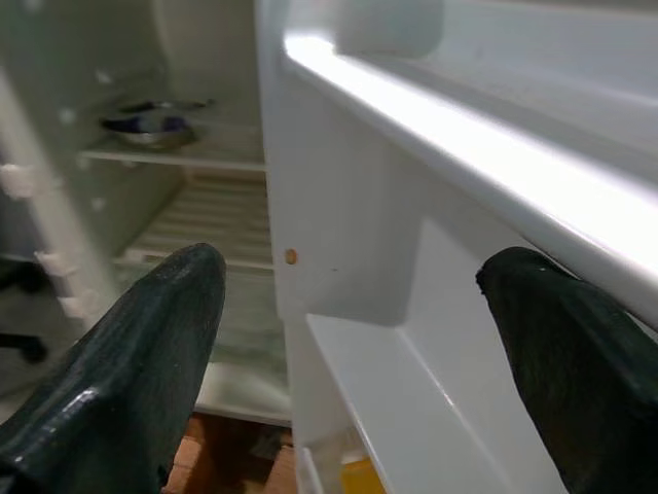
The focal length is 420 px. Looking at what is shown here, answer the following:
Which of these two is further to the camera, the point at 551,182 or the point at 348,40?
the point at 348,40

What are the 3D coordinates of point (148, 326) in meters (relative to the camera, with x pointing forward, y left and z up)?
(0.064, 0.027, -0.013)

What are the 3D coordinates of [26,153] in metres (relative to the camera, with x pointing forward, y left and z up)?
(0.502, 0.362, 0.109)

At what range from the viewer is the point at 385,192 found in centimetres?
29.7

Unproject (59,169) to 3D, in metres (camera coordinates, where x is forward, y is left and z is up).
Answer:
(0.549, 0.353, 0.099)

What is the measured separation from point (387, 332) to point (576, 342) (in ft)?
0.917

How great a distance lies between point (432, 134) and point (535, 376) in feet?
0.293

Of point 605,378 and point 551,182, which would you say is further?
point 551,182

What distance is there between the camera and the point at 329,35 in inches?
9.24

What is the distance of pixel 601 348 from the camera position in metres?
0.062

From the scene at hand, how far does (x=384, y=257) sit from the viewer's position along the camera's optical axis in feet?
1.066

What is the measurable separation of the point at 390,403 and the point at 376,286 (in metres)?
0.092

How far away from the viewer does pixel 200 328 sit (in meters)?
0.084

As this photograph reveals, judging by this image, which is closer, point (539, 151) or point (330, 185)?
point (539, 151)

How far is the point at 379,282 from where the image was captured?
1.107 ft

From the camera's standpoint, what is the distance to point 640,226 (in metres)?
0.082

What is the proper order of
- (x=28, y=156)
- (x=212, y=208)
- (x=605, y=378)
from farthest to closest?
(x=212, y=208) > (x=28, y=156) > (x=605, y=378)

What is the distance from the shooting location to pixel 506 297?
90 millimetres

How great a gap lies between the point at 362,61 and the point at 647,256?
0.571 feet

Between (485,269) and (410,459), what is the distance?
0.676 feet

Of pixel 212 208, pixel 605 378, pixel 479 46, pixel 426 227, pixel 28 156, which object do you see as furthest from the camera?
pixel 212 208

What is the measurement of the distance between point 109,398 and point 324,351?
0.934 feet

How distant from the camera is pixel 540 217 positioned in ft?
0.323
